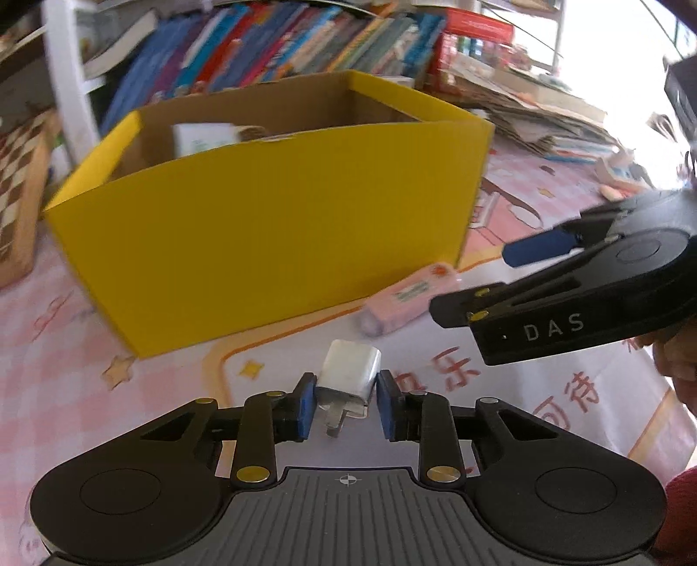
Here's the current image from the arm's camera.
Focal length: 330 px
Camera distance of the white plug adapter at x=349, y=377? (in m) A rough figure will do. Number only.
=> 0.14
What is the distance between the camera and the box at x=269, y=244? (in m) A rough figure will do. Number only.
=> 0.16
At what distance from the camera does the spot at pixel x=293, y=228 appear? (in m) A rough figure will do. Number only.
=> 0.16
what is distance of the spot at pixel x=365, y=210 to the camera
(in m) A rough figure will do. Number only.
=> 0.17
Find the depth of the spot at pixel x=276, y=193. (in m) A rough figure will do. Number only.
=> 0.14
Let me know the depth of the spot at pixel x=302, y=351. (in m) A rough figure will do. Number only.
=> 0.19
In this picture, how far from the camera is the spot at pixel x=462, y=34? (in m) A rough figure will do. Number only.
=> 0.50
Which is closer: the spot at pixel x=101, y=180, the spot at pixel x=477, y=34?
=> spot at pixel x=101, y=180
